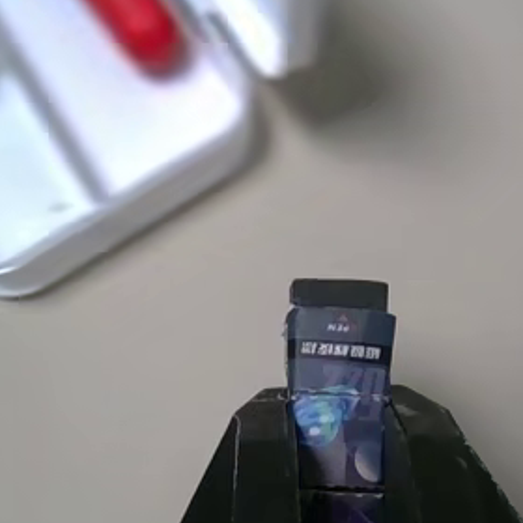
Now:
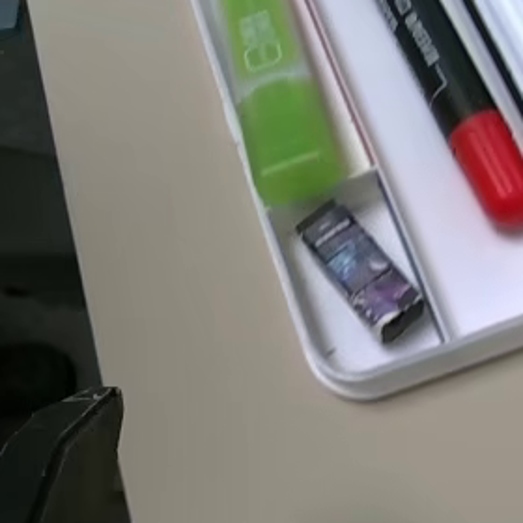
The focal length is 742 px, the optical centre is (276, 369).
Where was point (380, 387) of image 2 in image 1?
[38, 277]
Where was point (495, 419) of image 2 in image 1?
[172, 283]
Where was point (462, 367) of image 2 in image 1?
[128, 234]
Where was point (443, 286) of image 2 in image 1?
[87, 143]
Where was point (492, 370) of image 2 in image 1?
[159, 232]
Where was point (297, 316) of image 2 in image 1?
out of view
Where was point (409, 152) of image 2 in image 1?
out of view
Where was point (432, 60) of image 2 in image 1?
out of view
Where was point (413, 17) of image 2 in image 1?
out of view
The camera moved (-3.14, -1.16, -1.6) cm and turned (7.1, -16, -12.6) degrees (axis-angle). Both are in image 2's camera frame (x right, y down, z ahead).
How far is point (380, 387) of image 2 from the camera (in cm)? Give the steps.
Same point in image 1: (38, 277)
Lens distortion: small
With the camera's turn undone = (38, 277) rotated by (-7.1, 16, 12.6) degrees = (267, 346)
Parallax in x = 267 - 380 = -113 px
Pixels from centre = 267 - 276 = -9 px
Depth = (focal length × move right - pixels from centre × move ahead) / parallax = (742 × (-3.14) - (-9) × (-1.6)) / (-113) = (-2329.88 - 14.4) / (-113) = -2344.28 / (-113) = 20.7 cm
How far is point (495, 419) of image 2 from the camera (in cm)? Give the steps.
Same point in image 1: (172, 283)
Lens distortion: small
With the camera's turn undone = (172, 283) rotated by (-7.1, 16, 12.6) degrees = (390, 377)
Parallax in x = 390 - 495 = -105 px
Pixels from centre = 390 - 276 = 114 px
Depth = (focal length × move right - pixels from centre × move ahead) / parallax = (742 × (-3.14) - 114 × (-1.6)) / (-105) = (-2329.88 - (-182.4)) / (-105) = -2147.48 / (-105) = 20.5 cm
